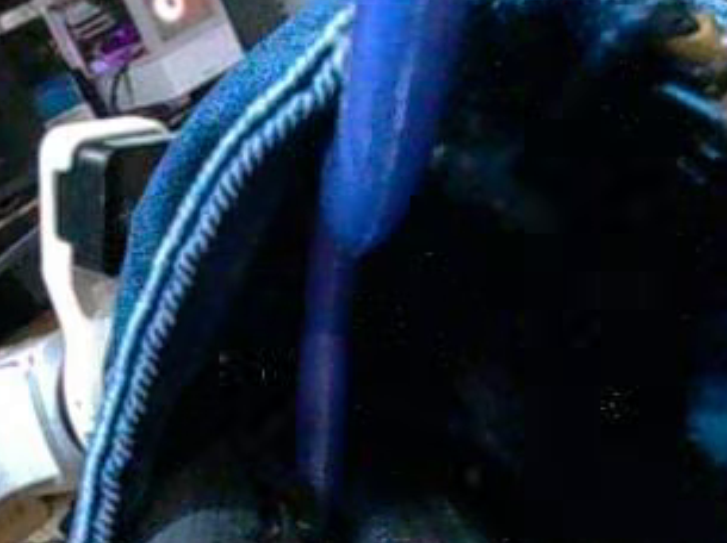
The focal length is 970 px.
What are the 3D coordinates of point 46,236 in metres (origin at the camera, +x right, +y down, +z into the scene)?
(-0.096, -0.011, 0.282)

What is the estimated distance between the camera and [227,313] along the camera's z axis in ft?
0.260

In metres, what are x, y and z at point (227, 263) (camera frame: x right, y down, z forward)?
(-0.011, -0.001, 0.075)

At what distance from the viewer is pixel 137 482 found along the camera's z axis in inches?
2.93

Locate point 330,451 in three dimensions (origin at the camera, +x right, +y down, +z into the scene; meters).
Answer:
(-0.003, 0.015, 0.079)

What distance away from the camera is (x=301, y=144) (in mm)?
72

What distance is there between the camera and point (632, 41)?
7.3cm

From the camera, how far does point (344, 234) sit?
7.0 centimetres

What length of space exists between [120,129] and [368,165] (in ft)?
0.774

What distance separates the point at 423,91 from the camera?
0.064m

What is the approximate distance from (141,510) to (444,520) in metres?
0.024

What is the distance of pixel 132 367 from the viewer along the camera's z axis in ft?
0.245

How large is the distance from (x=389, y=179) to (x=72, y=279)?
233 millimetres

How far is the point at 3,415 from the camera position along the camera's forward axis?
12.97 inches

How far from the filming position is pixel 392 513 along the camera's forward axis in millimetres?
74
